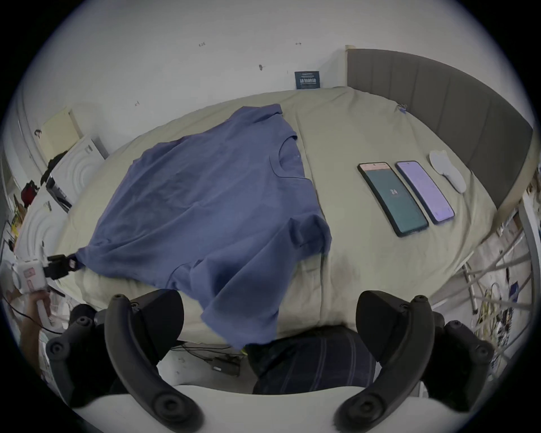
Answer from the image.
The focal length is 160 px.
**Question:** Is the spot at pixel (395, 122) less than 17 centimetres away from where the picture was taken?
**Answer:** No.

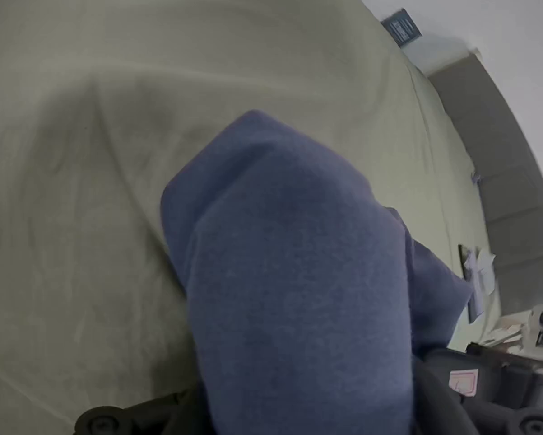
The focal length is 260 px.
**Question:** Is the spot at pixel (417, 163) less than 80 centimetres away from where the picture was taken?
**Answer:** Yes.

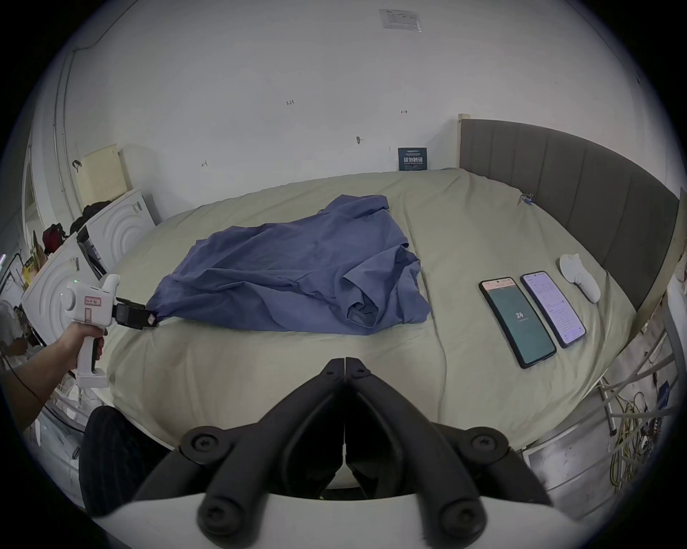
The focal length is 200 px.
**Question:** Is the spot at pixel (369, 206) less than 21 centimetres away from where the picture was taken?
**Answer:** No.

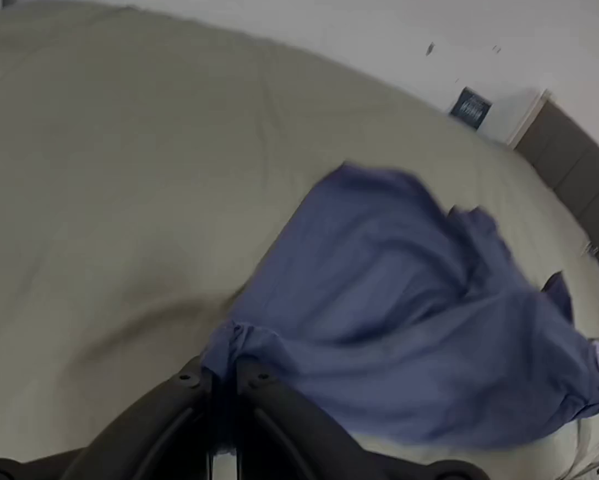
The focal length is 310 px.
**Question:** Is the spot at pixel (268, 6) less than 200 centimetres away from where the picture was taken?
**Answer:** Yes.

